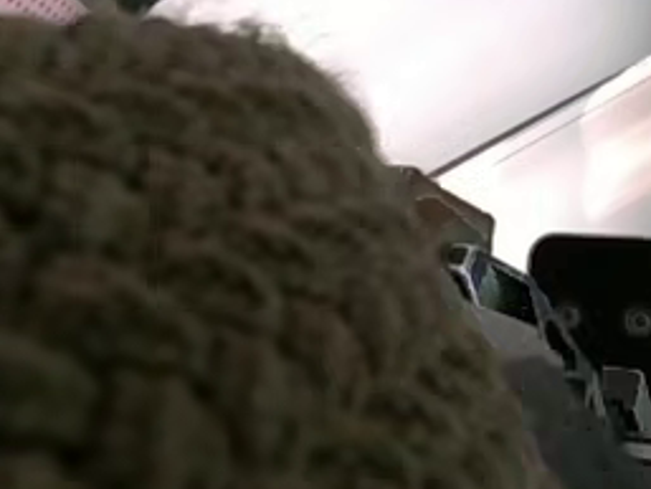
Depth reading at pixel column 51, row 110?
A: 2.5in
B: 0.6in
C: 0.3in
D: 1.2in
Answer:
A
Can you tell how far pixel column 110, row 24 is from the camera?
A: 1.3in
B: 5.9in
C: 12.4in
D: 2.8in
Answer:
D
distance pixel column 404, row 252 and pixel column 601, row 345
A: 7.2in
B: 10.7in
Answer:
A
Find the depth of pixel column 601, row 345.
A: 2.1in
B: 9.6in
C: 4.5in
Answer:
B
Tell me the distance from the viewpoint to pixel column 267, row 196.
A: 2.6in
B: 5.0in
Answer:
A
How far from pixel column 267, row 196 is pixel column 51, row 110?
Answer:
0.6in
